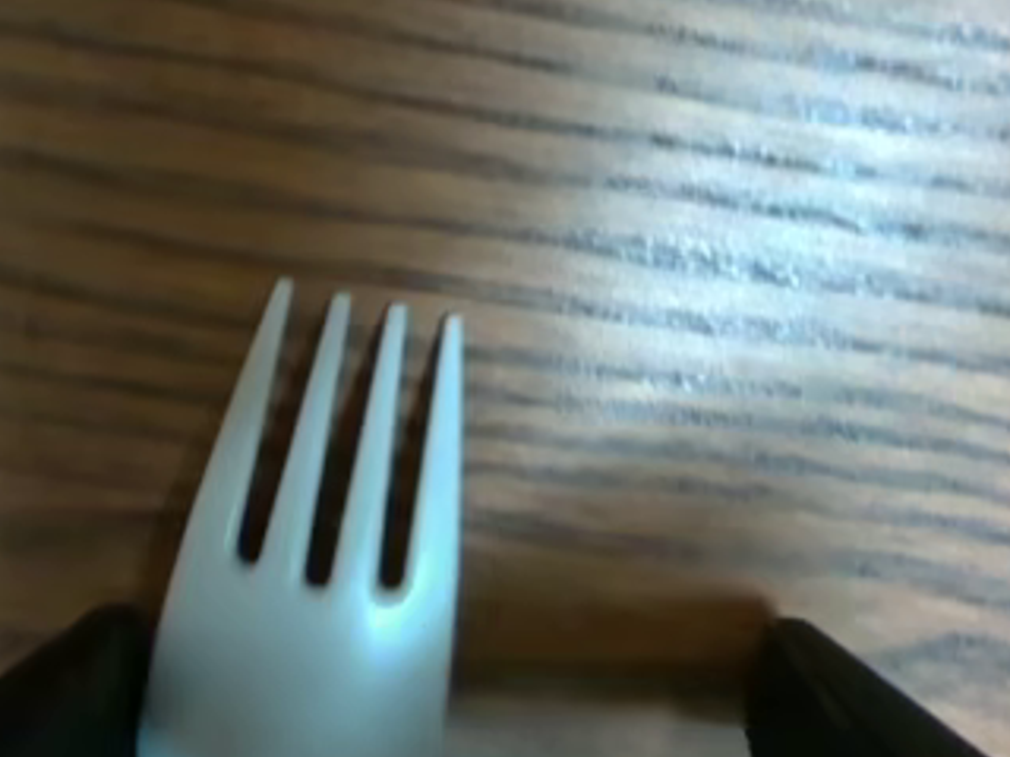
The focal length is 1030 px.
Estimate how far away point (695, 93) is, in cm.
9.2
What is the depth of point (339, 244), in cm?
9.3
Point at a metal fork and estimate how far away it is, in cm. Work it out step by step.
Position in the image: (301, 670)
Opposite edges: (177, 558), (455, 601)
Size in the image = √((455 - 177)² + (601 - 558)²) = 281 px
Actual size ≈ 2.6 cm
Depth = focal length × actual size / size in the image = 1030 × 2.6 / 281 = 9.5 cm
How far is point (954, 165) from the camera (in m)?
0.092
